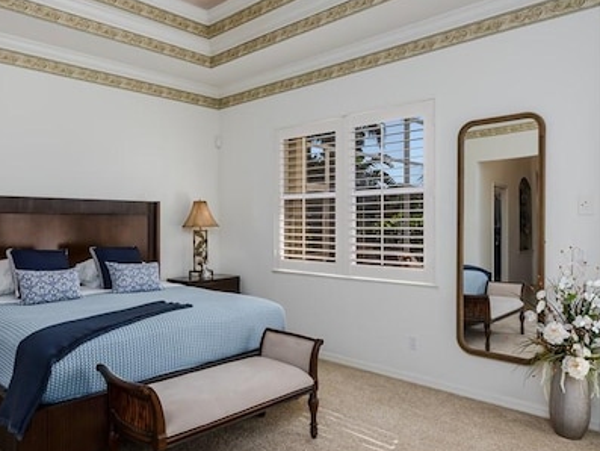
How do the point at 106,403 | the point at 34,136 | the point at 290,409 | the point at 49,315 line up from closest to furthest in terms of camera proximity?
1. the point at 106,403
2. the point at 49,315
3. the point at 290,409
4. the point at 34,136

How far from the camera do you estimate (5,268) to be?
366 cm

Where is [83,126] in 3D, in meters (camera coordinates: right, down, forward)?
(-2.12, -0.97, 4.50)

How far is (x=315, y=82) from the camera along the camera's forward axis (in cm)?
485

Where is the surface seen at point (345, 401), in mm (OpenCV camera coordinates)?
(326, 1321, 3645)

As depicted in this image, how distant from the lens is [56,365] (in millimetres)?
2248

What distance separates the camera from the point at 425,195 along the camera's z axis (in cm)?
415

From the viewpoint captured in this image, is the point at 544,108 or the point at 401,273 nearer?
the point at 544,108

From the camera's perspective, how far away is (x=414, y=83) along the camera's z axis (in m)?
4.18

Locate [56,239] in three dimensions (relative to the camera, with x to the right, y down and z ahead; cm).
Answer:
(-224, 13, 417)

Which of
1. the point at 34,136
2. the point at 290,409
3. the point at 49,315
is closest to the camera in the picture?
the point at 49,315

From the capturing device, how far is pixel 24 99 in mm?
4083

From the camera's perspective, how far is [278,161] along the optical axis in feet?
17.0

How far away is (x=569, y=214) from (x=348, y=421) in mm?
2021

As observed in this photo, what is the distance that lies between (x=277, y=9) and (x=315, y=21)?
34cm

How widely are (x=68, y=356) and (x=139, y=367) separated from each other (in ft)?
1.47

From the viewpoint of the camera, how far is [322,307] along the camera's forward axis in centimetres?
479

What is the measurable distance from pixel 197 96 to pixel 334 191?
2.09 m

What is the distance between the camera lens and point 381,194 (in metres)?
4.42

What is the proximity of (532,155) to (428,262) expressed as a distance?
1112 millimetres

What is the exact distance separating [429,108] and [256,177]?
206 centimetres

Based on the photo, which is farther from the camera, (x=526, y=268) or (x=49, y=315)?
(x=526, y=268)

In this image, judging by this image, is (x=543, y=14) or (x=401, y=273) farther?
(x=401, y=273)
